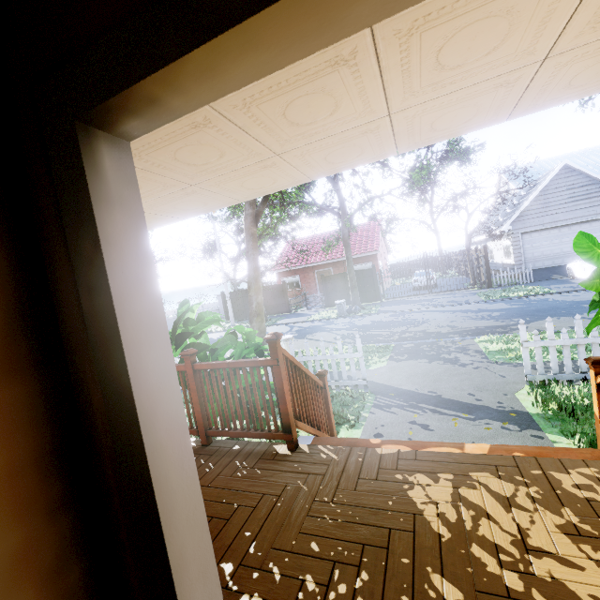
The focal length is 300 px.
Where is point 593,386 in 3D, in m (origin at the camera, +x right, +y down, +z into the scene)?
(2.91, 0.86, 2.97)

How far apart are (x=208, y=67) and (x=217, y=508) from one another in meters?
2.76

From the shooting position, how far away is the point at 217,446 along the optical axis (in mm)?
3283

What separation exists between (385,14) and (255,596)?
7.96 feet

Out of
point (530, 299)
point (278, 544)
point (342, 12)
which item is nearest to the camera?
point (342, 12)

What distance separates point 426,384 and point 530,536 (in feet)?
15.0

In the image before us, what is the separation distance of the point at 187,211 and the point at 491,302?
15067mm

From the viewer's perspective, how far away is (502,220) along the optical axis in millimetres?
21438

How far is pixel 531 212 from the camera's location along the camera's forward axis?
1880 cm

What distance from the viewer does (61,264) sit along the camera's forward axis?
0.82 meters

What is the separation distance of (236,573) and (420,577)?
3.41 feet

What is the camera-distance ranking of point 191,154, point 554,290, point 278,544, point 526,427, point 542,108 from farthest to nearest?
point 554,290 → point 526,427 → point 542,108 → point 191,154 → point 278,544

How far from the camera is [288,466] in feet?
8.91

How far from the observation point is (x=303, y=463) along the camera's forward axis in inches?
107

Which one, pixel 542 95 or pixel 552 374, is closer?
pixel 542 95

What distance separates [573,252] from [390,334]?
15.5m

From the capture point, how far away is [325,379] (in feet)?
13.1

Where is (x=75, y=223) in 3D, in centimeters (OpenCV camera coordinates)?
(-57, -19, 76)

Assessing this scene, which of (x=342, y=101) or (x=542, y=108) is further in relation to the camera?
(x=542, y=108)

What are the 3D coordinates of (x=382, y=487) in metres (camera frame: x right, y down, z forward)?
(0.62, 1.41, 2.25)

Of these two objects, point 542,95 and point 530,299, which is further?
point 530,299

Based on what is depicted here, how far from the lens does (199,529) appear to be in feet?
2.96

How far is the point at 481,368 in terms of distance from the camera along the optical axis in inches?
251
